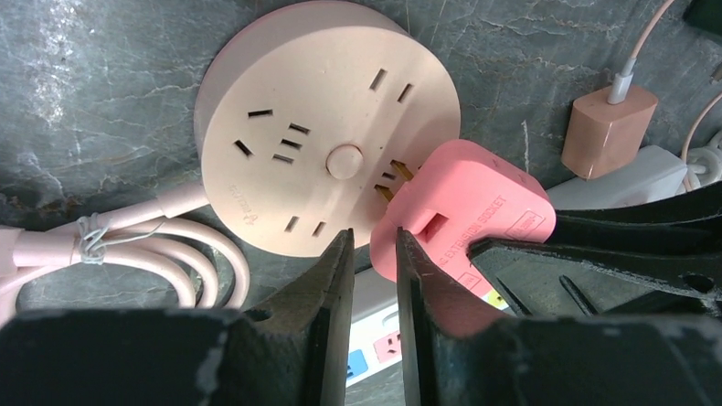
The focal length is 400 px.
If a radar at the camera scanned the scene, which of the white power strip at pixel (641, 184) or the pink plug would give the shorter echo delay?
The pink plug
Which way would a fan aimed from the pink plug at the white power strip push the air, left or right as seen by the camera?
Right
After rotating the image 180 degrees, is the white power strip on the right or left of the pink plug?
Left
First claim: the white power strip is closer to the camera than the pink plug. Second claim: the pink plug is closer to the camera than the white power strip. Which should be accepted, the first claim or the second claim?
The second claim
